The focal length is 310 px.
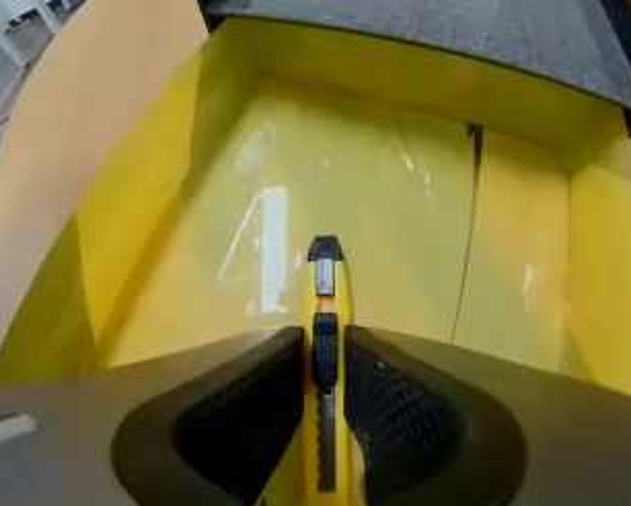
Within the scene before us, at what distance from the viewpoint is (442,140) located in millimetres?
137

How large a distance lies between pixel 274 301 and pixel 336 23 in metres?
0.119

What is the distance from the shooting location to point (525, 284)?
119 mm

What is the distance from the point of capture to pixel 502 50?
93 millimetres

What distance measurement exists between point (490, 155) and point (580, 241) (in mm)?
58

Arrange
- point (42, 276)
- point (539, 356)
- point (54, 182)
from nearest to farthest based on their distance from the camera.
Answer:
point (42, 276)
point (539, 356)
point (54, 182)

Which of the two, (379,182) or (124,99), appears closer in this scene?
(379,182)

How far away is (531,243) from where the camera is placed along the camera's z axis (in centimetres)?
12.2

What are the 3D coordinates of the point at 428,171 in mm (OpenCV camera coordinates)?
(52, -36, 135)

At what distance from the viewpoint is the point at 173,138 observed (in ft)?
0.417

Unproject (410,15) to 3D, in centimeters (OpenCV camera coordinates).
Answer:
(4.0, -9.7, 10.2)

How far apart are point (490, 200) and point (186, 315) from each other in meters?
0.142

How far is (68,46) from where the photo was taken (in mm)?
213

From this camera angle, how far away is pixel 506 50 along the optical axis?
3.65 inches

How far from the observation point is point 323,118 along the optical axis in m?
0.147

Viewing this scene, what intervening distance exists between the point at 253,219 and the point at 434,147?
0.092 metres
